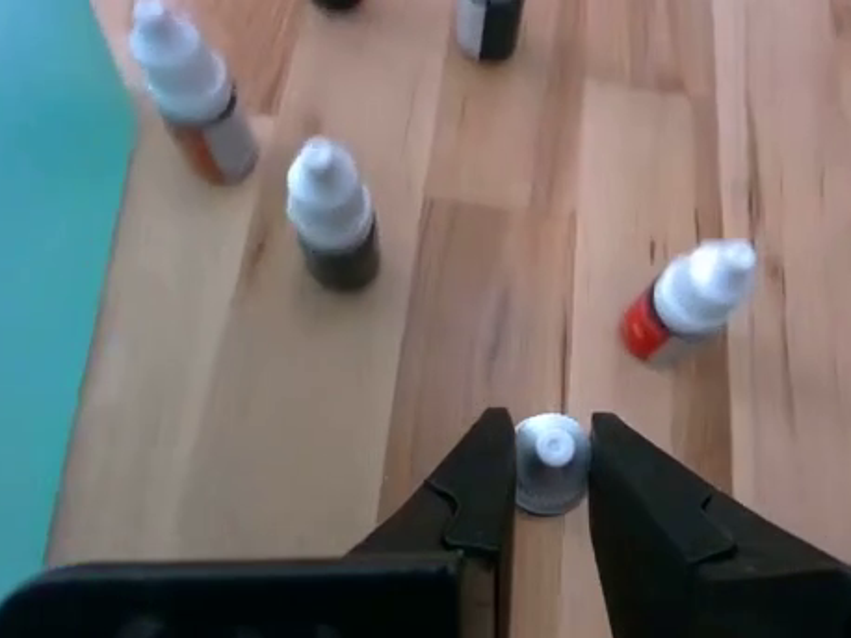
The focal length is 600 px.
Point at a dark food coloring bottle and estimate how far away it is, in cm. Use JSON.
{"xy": [329, 205], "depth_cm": 12.0}
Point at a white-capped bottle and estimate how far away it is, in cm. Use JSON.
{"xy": [680, 309], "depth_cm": 13.3}
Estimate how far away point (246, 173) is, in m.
0.16
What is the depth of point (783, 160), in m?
0.19
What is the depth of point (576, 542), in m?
0.14
